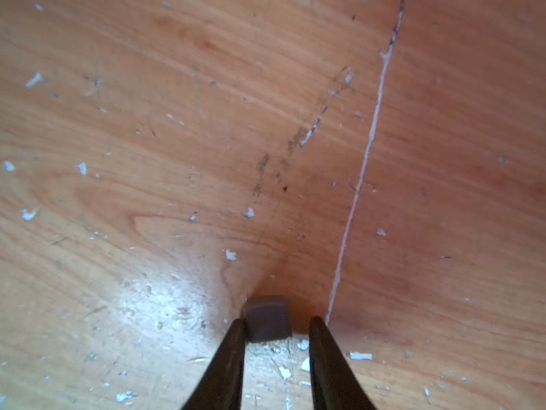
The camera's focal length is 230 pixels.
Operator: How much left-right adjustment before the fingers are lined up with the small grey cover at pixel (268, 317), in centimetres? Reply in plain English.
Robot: In the left-right direction, the small grey cover at pixel (268, 317) is displaced from the claw by 0.5 centimeters left.
